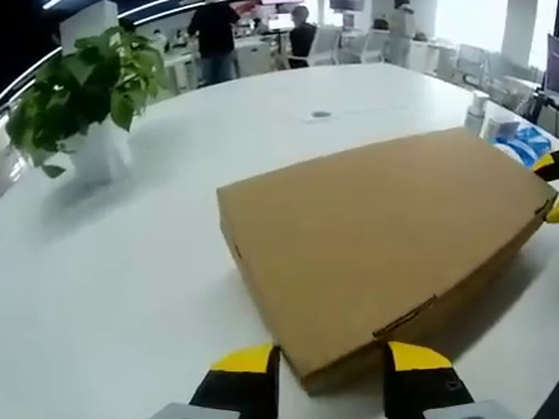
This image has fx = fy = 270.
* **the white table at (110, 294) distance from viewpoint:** 0.252 meters.
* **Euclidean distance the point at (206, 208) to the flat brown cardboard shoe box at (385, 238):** 0.255 meters.
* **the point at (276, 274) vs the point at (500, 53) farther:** The point at (500, 53).
